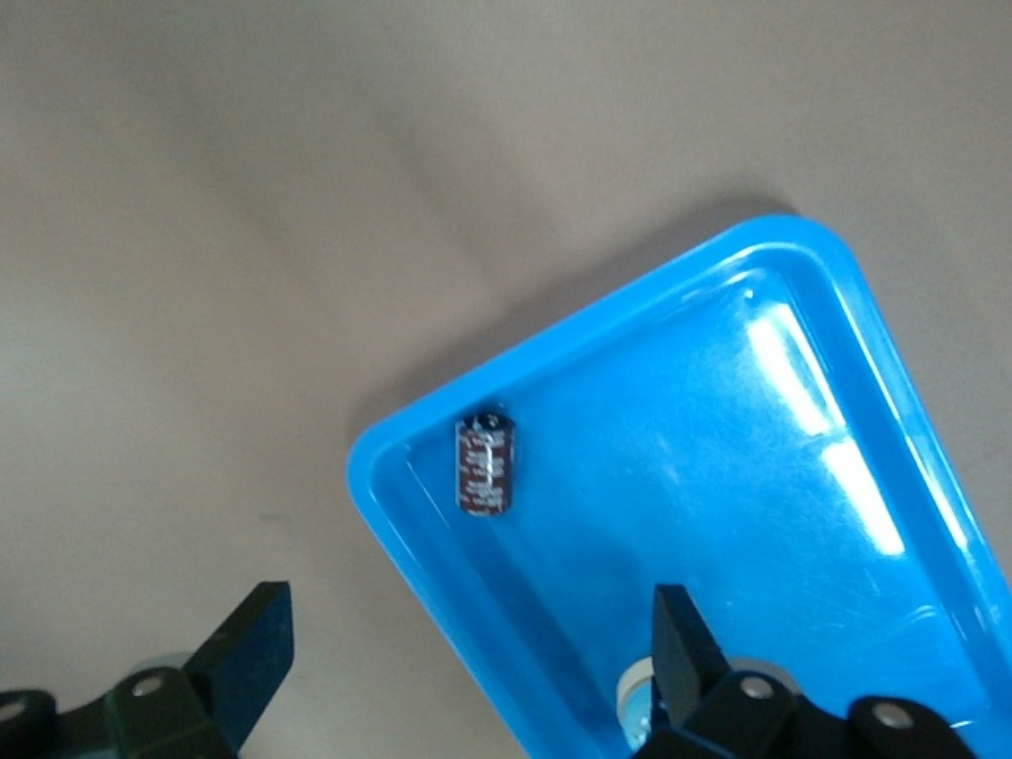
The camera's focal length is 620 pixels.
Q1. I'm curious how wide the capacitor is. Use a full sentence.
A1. The capacitor has a width of 2.8 cm.

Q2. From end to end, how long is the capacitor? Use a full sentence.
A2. The physical length of the capacitor comes to roughly 5.4 cm.

